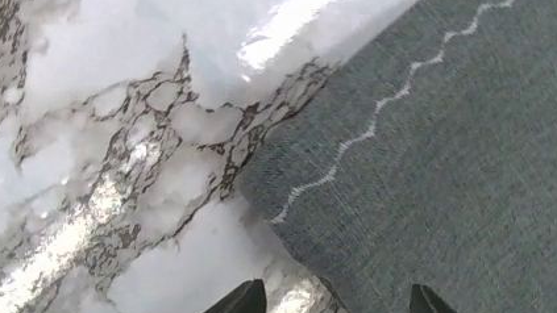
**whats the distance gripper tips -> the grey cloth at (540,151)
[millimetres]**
roughly 138 millimetres

